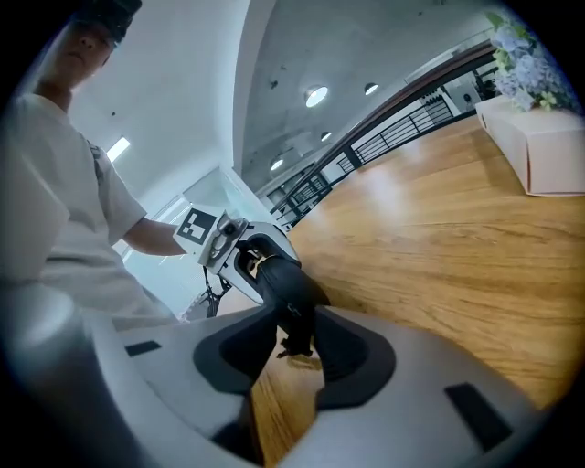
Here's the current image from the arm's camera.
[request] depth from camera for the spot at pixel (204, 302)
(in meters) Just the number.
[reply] 1.682
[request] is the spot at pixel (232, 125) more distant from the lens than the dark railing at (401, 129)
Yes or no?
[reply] No
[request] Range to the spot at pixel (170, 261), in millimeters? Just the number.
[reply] 1901
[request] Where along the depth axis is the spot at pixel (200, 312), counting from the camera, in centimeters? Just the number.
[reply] 157.4
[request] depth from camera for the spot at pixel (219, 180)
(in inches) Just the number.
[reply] 99.4
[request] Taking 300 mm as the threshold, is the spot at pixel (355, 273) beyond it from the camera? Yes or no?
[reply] No
